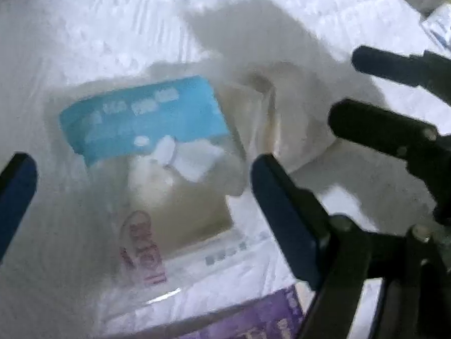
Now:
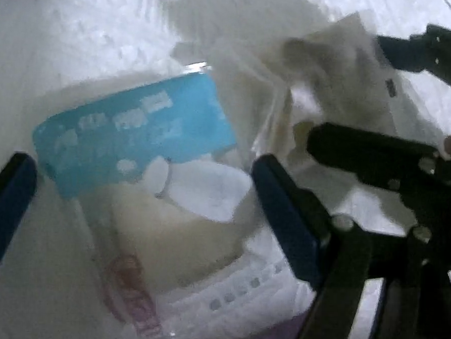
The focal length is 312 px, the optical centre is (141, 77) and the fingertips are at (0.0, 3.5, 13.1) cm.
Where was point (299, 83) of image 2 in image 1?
[281, 93]
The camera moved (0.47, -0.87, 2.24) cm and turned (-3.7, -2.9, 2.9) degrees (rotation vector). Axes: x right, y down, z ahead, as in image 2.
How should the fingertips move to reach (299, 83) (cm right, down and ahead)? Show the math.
Match in image 1: (281, 93)
Lens distortion: large, but it mostly cancels out here
Without the rotation = (281, 93) rotated by (3.7, 2.9, -2.9) degrees = (300, 65)
Parallax in y = 65 - 83 = -18 px
Pixels from centre = 65 - 77 = -12 px
Depth = (focal length × move down - pixels from centre × move ahead) / parallax = (312 × (-0.87) - (-12) × 2.24) / (-18) = (-271.44 - (-26.88)) / (-18) = -244.56 / (-18) = 13.6 cm
Right of the camera ≈ 7.6 cm
Down from the camera ≈ 0.3 cm
From the fingertips = (right, down, depth) - fingertips = (7.6, 0.3, 13.6) - (0.0, 3.5, 13.1) = (7.6, -3.2, 0.5) cm
Is that point where the fingertips would close? no
